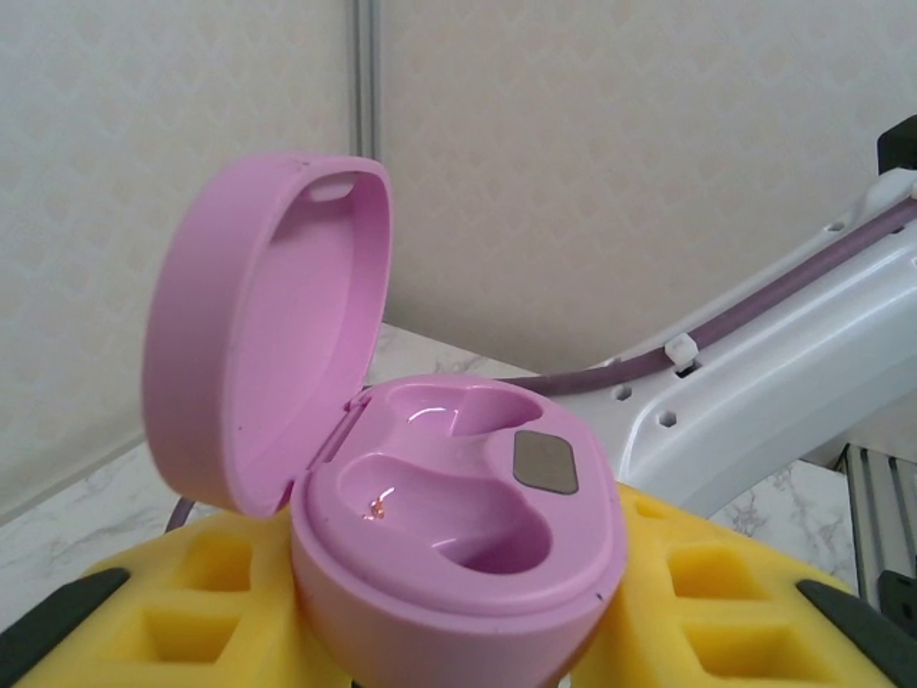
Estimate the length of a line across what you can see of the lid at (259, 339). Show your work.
True span ≈ 3.8 cm
Endpoints: (218, 505), (305, 156)
Span in pixels = √((305 − 218)² + (505 − 156)²) = 360 px
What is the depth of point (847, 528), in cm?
56.8
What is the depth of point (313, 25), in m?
0.697
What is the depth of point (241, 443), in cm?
6.7
